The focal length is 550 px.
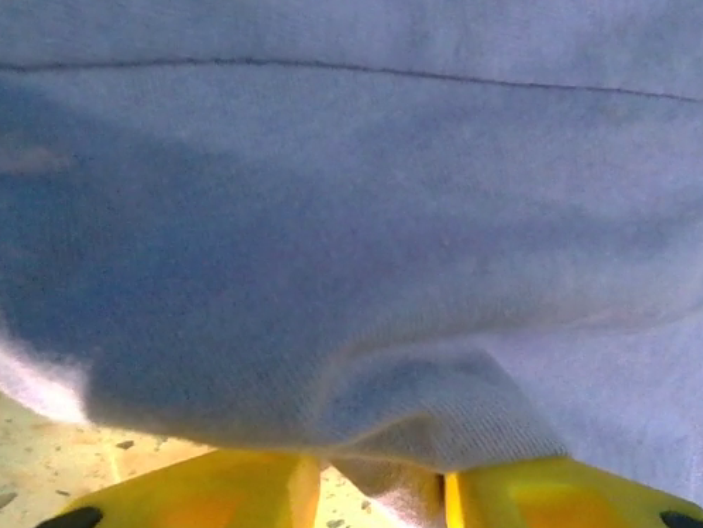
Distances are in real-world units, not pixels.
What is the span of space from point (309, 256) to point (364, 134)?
16 millimetres

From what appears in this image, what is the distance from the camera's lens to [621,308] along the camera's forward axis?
89 mm

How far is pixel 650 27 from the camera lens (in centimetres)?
7.9

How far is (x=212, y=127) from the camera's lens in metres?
0.06

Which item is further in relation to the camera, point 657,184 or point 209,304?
point 657,184

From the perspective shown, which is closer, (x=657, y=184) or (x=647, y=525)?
(x=647, y=525)

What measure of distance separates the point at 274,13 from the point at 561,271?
0.174 ft

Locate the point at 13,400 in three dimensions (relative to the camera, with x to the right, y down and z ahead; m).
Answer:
(-0.042, 0.017, 0.069)

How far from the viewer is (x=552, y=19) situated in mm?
72

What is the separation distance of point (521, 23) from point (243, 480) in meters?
0.07

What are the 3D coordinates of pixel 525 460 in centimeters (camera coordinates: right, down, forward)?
(2.4, 2.7, 7.5)

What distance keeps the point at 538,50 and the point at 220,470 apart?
0.234ft

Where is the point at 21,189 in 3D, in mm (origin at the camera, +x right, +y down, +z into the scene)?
(-35, -8, 59)

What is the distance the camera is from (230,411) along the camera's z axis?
6.7 cm

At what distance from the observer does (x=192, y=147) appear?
6.2 centimetres

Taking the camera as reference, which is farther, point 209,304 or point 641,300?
point 641,300

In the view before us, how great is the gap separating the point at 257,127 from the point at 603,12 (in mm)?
52

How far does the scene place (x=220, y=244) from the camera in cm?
6.4

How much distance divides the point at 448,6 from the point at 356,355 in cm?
4.5

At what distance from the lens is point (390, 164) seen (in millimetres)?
69

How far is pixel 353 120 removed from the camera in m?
0.07
